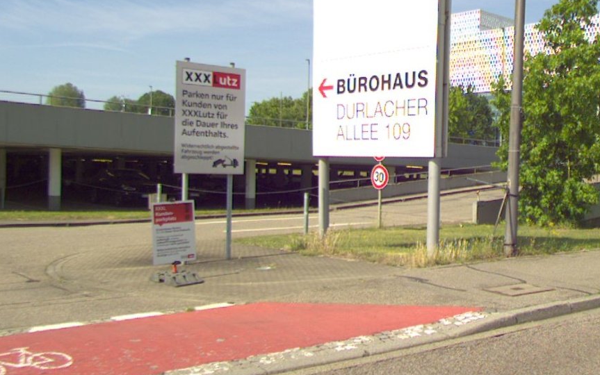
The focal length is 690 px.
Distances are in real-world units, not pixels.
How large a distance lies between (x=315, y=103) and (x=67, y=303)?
586 cm

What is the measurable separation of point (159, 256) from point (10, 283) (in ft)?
6.83

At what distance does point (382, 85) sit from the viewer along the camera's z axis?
11398mm

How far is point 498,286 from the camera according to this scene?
863cm

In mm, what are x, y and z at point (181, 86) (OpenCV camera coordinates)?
(-1814, -1529, 11199)

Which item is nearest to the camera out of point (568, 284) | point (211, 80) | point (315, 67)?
point (568, 284)

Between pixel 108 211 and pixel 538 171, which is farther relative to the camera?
pixel 108 211

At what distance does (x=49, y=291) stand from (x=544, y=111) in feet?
42.4

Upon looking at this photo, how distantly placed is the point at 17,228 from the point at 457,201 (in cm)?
1566

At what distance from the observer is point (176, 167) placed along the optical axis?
36.1 feet

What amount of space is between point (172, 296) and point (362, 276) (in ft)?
8.44

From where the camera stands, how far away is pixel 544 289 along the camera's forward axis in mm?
8325

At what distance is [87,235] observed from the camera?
1756 centimetres

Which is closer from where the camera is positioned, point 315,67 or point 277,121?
point 315,67

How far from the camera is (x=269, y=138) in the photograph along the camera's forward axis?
2888 centimetres

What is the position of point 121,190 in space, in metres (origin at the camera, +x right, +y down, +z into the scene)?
(-7.18, 0.11, 29.73)

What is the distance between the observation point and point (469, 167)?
3620cm

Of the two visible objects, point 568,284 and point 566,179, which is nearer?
point 568,284

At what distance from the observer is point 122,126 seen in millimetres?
25377

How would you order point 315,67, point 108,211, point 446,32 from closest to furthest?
point 446,32 < point 315,67 < point 108,211

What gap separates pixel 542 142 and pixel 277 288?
11.6 metres

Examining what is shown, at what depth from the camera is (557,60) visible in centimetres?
1769

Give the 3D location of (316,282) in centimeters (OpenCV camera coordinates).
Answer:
(24, 124, 942)
